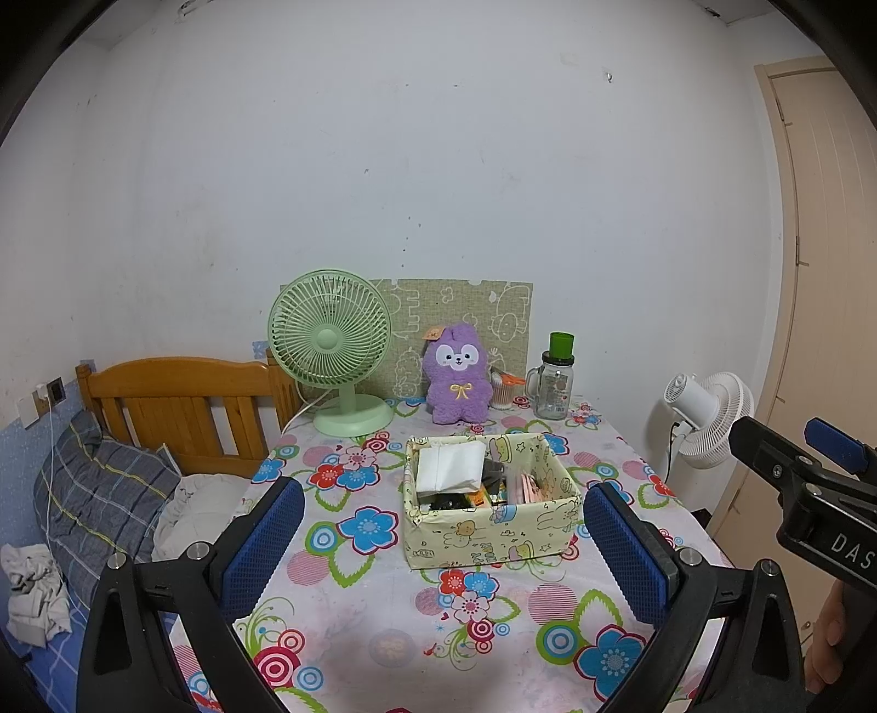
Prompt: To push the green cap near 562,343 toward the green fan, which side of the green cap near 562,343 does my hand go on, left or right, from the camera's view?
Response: Right

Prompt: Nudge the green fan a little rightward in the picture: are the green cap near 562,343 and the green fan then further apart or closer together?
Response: Closer together

